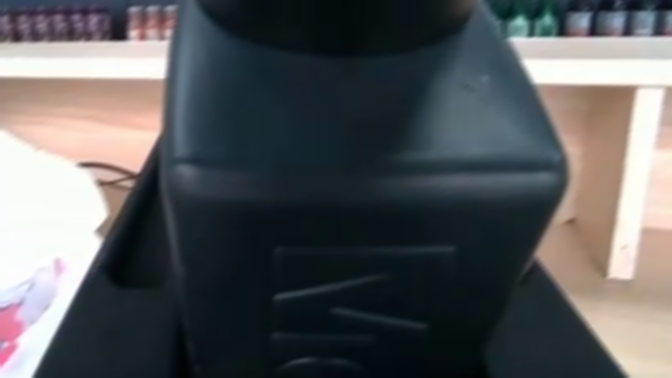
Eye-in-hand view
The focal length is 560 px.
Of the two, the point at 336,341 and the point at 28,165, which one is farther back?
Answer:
The point at 28,165.
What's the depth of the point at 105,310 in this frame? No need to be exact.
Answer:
~7 centimetres.
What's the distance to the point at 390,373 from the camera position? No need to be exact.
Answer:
~7 centimetres.
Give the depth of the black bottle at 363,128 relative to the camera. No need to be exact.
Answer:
~6 centimetres.
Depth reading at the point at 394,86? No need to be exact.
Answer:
~6 centimetres.
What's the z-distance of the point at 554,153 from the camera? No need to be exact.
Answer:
~6 centimetres.
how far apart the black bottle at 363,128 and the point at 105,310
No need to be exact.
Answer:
~4 centimetres.
